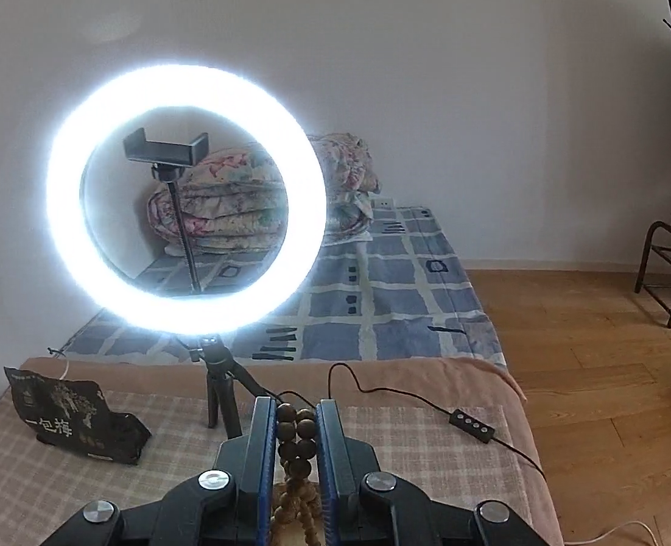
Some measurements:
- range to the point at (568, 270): 164.6 centimeters
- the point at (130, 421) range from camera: 43.8 centimeters
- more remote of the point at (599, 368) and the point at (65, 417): the point at (599, 368)
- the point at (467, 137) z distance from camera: 147.6 centimeters
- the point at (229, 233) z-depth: 117.9 centimeters
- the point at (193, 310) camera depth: 34.9 centimeters
